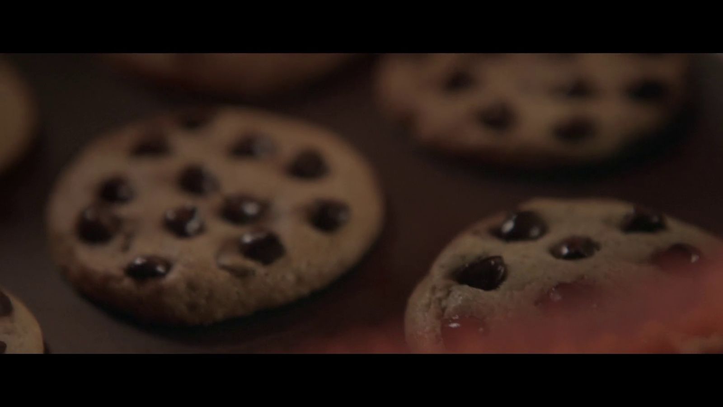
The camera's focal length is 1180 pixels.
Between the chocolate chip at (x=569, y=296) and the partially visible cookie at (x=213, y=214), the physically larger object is the partially visible cookie.
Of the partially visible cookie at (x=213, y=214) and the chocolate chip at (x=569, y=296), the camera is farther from the partially visible cookie.
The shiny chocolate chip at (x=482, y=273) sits 19.7 centimeters from the camera.
